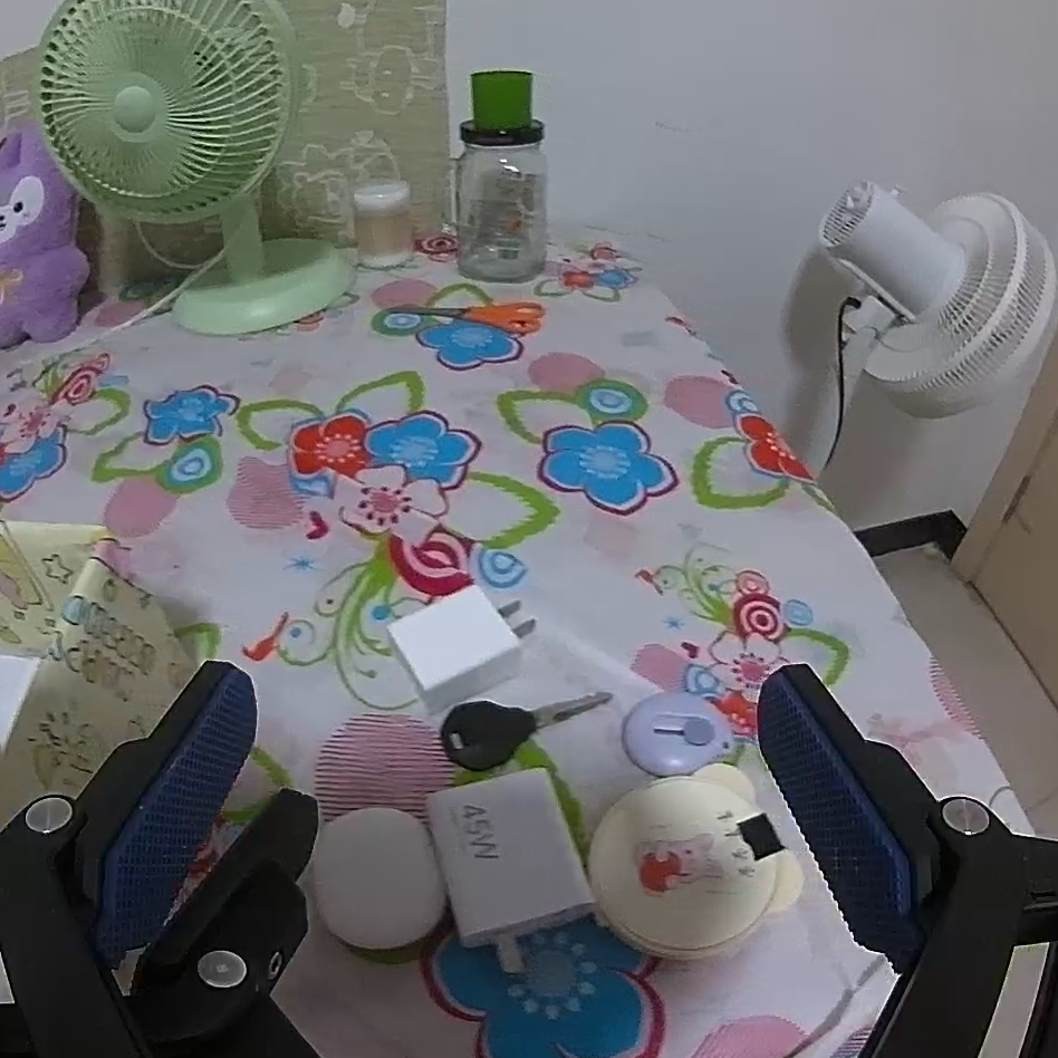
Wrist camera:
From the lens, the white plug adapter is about 11 inches away.
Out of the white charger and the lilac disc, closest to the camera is the white charger.
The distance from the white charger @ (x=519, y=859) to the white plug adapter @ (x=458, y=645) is 4 inches.
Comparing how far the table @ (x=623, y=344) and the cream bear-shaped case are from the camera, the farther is the table.
